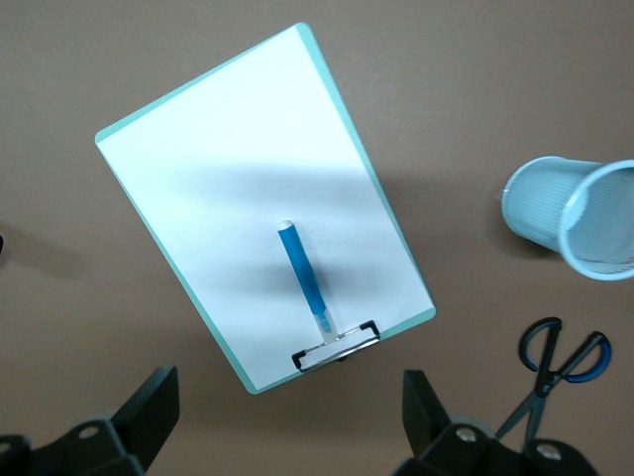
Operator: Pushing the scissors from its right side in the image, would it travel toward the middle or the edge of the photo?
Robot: the middle
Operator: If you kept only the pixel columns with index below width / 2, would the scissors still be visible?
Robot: no
